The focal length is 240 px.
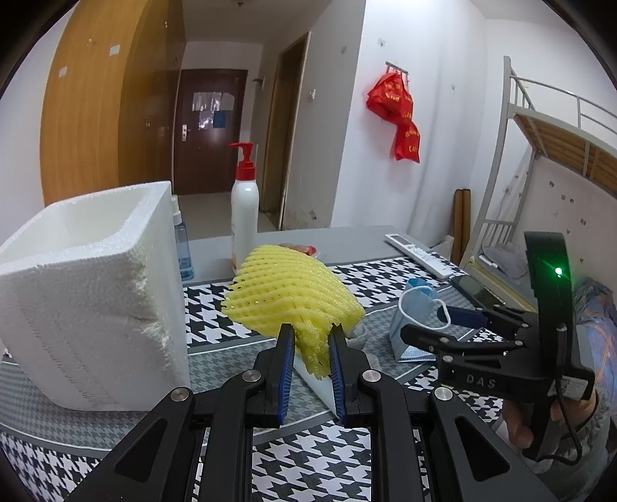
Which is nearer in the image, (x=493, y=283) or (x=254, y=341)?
(x=254, y=341)

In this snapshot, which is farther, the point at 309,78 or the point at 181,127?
the point at 181,127

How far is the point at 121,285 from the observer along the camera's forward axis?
0.311ft

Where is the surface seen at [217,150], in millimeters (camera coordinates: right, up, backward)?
(-1422, 1813, -3135)

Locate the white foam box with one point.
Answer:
(89, 294)

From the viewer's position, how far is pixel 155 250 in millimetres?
137

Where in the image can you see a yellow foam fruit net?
[293,294]

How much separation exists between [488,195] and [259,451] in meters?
1.537

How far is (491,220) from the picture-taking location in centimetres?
122.3

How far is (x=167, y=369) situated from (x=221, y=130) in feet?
12.423

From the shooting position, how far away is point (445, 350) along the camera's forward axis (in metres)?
0.146

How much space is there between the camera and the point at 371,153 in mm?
1337

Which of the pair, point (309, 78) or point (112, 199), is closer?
point (112, 199)

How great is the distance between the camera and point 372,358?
0.839ft

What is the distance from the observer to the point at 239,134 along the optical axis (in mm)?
3135

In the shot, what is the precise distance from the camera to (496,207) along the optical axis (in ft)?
5.624

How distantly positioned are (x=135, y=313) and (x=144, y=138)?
6.370 ft

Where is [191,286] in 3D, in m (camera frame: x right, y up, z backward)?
(-0.177, -0.026, -0.323)

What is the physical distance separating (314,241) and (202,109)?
3.538 meters
